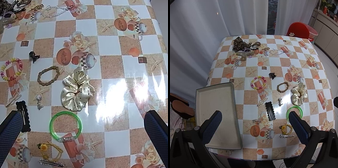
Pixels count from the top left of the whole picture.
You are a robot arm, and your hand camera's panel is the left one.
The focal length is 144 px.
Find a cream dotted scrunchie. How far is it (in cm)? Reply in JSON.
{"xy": [77, 90], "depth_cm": 34.8}
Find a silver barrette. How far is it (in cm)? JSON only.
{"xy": [51, 163], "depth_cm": 29.1}
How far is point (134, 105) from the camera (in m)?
0.34
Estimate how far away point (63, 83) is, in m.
0.37
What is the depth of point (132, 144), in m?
0.30
